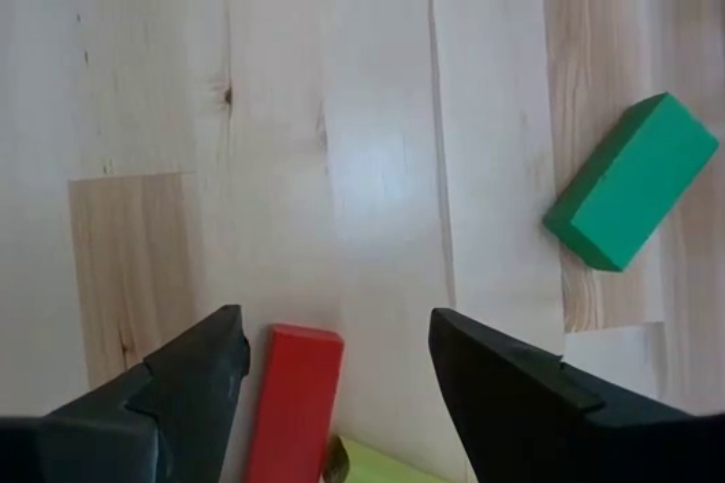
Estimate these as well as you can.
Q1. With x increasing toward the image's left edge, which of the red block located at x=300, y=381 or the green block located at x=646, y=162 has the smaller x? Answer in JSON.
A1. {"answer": "the green block"}

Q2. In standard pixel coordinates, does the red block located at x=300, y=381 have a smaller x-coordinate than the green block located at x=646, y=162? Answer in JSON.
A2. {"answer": "yes"}

